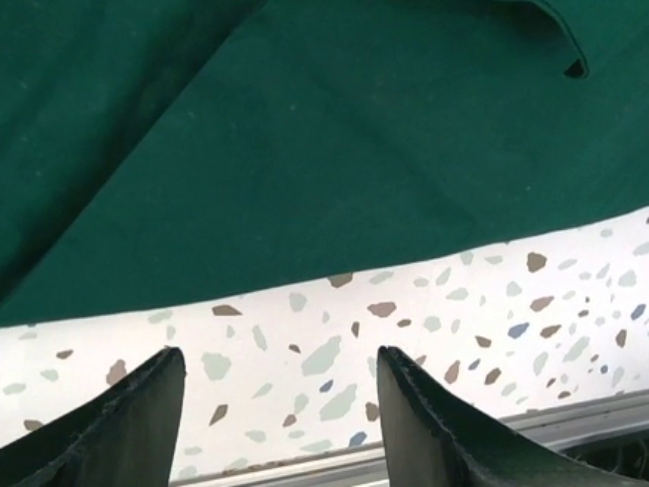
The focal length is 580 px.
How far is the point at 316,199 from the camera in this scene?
312 mm

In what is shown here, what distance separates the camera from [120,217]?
28.7 centimetres

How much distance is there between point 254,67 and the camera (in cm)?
27.1

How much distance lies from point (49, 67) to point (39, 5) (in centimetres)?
2.6

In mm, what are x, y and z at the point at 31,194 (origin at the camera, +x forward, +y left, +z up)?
(275, 142, 24)

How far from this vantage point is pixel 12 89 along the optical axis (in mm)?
256

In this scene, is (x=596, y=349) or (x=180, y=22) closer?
(x=180, y=22)

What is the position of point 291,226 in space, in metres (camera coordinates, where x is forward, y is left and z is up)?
(0.316, 0.018, 0.009)

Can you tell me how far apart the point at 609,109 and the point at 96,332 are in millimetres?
313

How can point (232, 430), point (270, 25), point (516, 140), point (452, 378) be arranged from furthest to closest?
point (452, 378) → point (232, 430) → point (516, 140) → point (270, 25)

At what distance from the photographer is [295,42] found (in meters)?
0.27

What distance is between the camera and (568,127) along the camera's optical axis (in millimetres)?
325

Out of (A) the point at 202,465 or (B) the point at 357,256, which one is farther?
(A) the point at 202,465

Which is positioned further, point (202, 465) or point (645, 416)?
point (645, 416)

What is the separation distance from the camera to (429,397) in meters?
0.10

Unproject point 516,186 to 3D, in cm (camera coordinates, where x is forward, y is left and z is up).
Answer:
(34.1, -11.3, 3.3)

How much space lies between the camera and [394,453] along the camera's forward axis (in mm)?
122

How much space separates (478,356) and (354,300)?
12.3cm

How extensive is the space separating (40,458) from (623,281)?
465 millimetres

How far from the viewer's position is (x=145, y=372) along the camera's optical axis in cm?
12.1

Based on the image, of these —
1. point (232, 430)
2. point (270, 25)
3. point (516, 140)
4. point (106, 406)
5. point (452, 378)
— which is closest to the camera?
point (106, 406)

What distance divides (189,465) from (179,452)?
0.01 meters

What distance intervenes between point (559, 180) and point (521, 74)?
0.08m
